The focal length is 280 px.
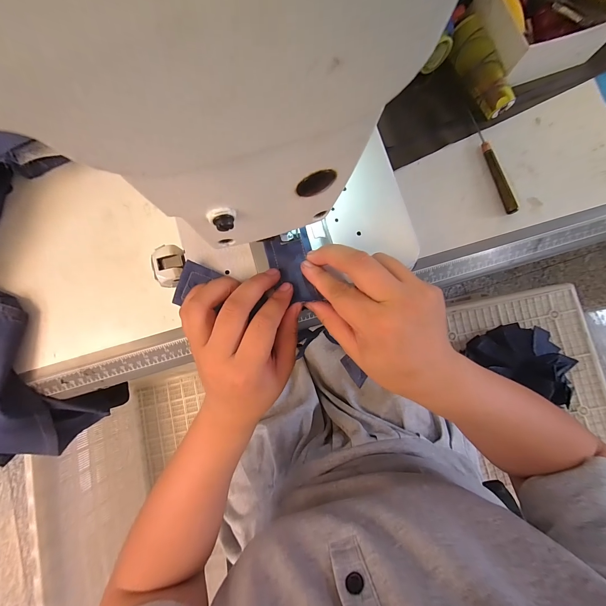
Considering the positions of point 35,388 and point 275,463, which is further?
point 275,463

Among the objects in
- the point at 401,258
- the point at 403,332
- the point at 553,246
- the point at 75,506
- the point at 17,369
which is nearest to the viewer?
the point at 403,332

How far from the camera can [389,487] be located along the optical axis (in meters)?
0.27

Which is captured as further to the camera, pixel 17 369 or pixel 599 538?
pixel 17 369

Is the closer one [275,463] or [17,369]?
[17,369]

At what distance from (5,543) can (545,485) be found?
1.55 metres

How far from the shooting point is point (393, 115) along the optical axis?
341 millimetres

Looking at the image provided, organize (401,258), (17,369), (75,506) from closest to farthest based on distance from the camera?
(401,258) → (17,369) → (75,506)

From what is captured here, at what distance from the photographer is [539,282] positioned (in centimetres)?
109.9

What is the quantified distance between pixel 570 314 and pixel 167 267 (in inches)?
36.19

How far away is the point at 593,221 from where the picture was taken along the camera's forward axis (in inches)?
13.78

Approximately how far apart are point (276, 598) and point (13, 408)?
0.34 metres

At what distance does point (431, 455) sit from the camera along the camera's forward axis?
386 millimetres

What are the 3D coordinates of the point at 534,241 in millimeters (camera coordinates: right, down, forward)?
(293, -78, 352)

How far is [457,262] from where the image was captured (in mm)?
345

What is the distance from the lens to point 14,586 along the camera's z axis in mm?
916

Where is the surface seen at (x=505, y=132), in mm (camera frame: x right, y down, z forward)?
(262, -221, 360)

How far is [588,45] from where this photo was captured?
1.078 ft

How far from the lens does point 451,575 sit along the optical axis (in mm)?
186

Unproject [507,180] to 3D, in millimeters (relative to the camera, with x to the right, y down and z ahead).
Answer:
(251, -150, 341)

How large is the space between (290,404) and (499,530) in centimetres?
30.2

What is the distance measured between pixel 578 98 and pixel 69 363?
0.70 metres

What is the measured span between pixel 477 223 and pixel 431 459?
0.32 meters
